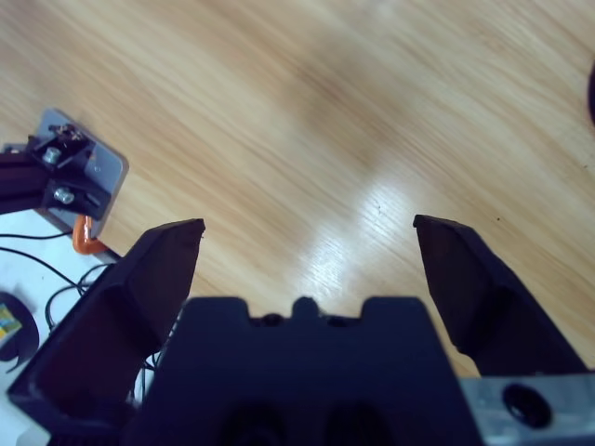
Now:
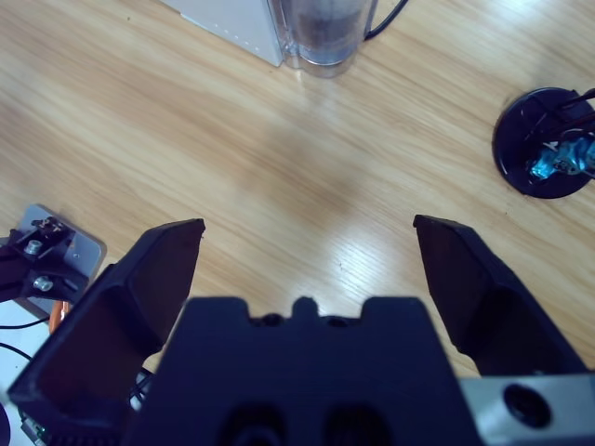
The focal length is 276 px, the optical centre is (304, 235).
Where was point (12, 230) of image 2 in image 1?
[30, 137]
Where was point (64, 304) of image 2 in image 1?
[87, 219]
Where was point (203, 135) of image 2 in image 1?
[235, 34]
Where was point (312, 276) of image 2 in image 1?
[345, 216]
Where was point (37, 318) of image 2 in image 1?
[60, 231]
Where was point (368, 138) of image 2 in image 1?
[439, 53]
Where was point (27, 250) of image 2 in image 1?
[45, 158]
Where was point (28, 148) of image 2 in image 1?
[43, 43]
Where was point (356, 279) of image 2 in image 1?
[394, 225]
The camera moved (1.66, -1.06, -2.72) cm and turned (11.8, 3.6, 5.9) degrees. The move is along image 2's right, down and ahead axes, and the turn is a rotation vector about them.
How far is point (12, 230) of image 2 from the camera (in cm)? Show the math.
Match in image 1: (30, 137)
Lens distortion: too large to triangulate
Estimated depth ~ 31.6 cm
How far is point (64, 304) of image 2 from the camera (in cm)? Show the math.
Match in image 1: (87, 219)
Lens distortion: small
Corrected for the turn = (87, 219) rotated by (-11.8, -3.6, -5.9) degrees = (56, 302)
Parallax in x = 56 - 64 = -8 px, too small to triangulate
Estimated depth ~ 31.8 cm
